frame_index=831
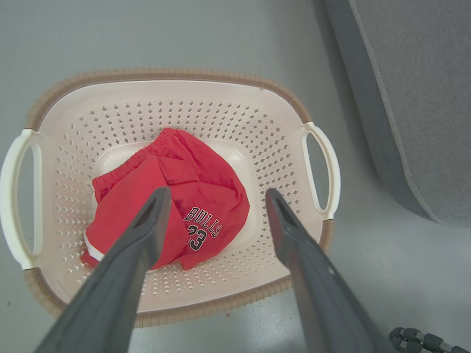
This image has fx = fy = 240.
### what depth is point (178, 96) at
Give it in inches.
12.0 inches

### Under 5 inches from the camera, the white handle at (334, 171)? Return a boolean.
False

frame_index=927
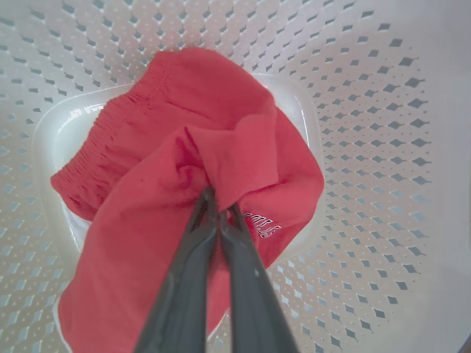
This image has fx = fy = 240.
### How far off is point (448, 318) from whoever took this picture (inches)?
5.2 inches

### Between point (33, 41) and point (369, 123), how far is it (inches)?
9.1 inches

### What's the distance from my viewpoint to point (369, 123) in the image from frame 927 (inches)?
7.5 inches

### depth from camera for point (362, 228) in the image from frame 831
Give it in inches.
18.7 inches

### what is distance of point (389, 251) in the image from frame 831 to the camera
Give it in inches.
19.0 inches

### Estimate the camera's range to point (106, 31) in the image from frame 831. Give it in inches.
15.5 inches

